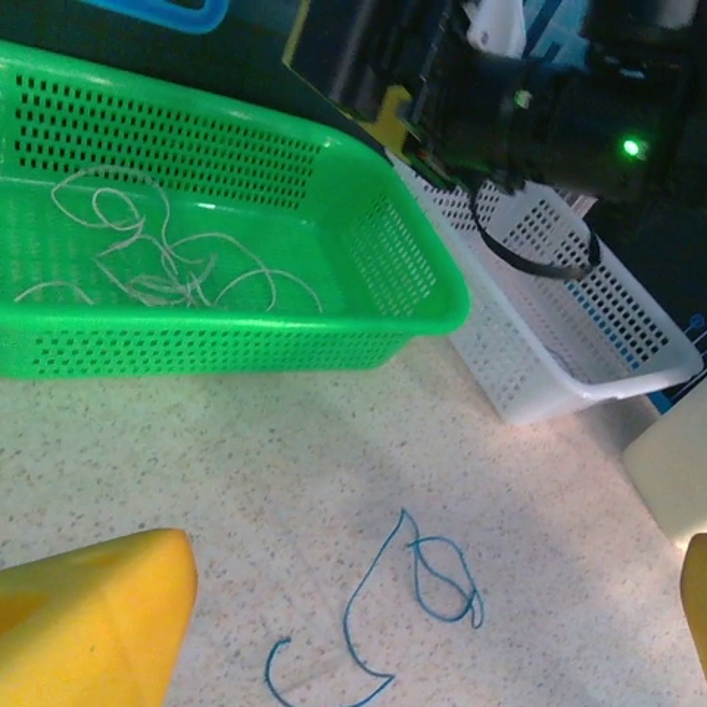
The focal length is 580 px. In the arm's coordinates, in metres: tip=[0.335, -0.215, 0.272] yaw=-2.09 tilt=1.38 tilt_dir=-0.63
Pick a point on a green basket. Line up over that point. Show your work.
Green basket: at (178, 348)
Spot straight below the gripper: below the picture
Gap right in the picture ≈ -0.073 m
Gap up in the picture ≈ 0.226 m
Picture right, in the arm's axes = (cos(yaw), sin(yaw)) = (cos(-2.09), sin(-2.09)) = (-0.496, -0.868)
Picture up, in the arm's axes = (-sin(yaw), cos(yaw)) = (0.868, -0.496)
Move = gap right × picture right + gap up × picture up = -0.073 × (-0.496, -0.868) + 0.226 × (0.868, -0.496) = (0.232, -0.049) m
Goal = tip + move = (0.335, -0.215) + (0.232, -0.049) = (0.567, -0.264) m
Length of the move = √(0.232² + (-0.049)²) = 0.237 m
Lined up to begin with (within 0.02 m)? 0.237 ≥ 0.02, so no
